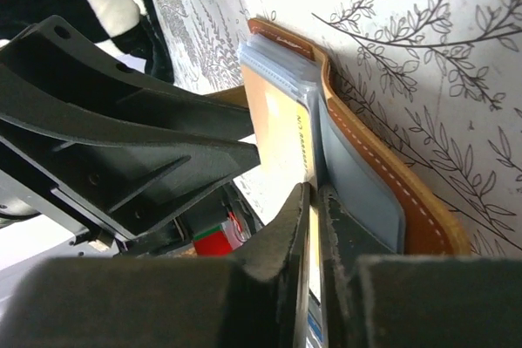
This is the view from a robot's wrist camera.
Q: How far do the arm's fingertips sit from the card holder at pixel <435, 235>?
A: about 6.1 cm
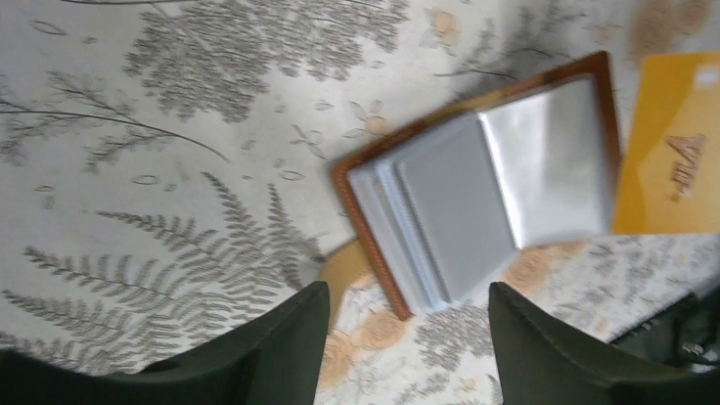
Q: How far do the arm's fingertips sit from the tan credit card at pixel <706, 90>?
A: about 14.5 cm
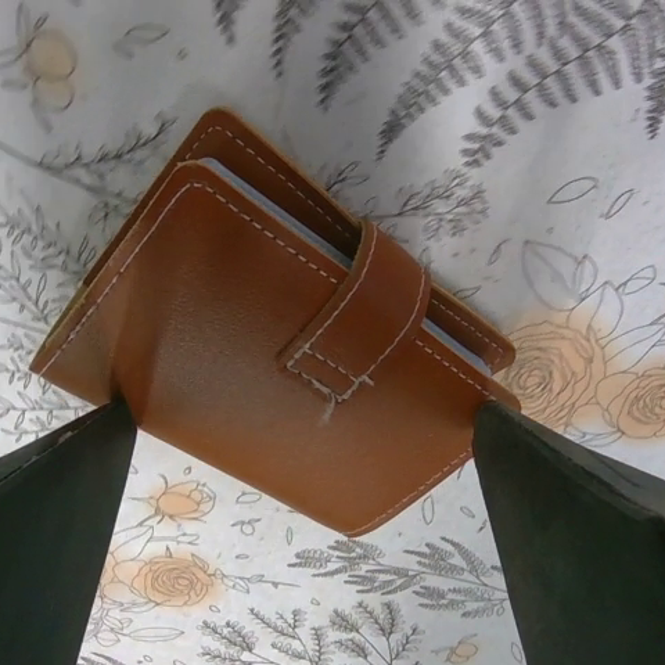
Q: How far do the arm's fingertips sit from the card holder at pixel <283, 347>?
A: about 2.3 cm
